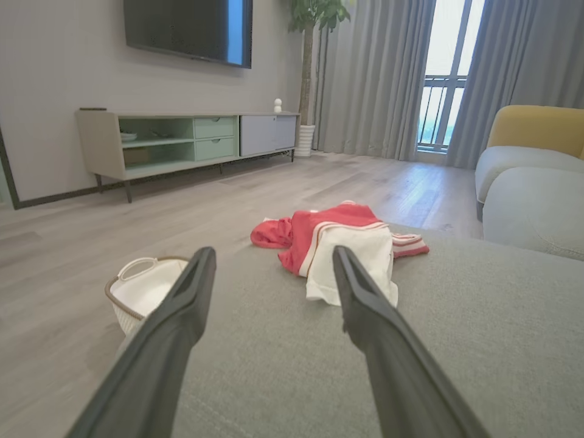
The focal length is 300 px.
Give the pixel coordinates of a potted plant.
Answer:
(317,13)

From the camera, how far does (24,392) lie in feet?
1.83

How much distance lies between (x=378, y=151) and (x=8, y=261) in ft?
12.09

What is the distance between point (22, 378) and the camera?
58.8 centimetres

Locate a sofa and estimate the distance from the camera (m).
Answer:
(564, 206), 0.789 m

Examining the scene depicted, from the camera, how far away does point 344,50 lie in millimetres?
3725

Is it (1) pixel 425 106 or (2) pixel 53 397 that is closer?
(2) pixel 53 397

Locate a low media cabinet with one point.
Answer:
[187, 139]

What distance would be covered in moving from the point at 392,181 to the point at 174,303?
268.4 centimetres

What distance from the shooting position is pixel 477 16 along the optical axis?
3.17 metres

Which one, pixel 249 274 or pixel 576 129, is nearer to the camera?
pixel 249 274

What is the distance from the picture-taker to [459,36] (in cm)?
329.8

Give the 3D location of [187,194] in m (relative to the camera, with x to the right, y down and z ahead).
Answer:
(-0.692, -0.163, 1.929)

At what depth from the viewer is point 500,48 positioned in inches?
119.67

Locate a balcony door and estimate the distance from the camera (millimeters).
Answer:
(445, 73), 3453 millimeters

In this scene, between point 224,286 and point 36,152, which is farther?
point 36,152

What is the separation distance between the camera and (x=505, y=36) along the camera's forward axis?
2998 millimetres

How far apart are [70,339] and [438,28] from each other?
4188mm

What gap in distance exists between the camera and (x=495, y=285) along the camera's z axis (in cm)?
35.7

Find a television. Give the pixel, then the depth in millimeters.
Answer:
[187,27], 2084 millimeters

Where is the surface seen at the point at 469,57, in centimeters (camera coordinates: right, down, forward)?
(189.1, -172.7, 330.4)

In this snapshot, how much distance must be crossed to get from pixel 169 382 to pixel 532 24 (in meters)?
4.07
